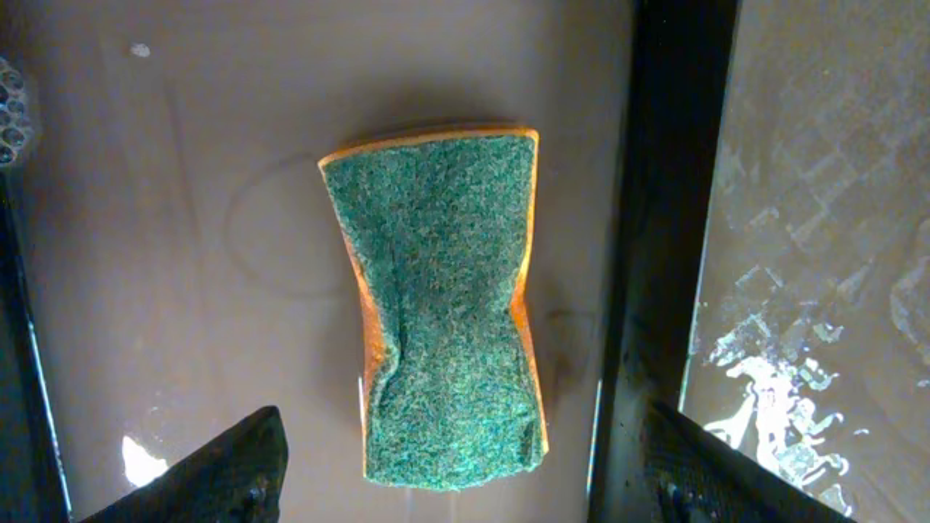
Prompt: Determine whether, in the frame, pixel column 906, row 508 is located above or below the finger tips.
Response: below

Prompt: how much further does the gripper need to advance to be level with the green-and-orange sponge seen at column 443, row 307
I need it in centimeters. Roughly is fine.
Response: 3 cm

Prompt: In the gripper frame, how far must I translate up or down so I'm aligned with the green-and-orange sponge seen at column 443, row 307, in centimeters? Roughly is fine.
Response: up by 1 cm

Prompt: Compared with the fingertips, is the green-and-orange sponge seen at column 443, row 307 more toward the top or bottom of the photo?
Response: top

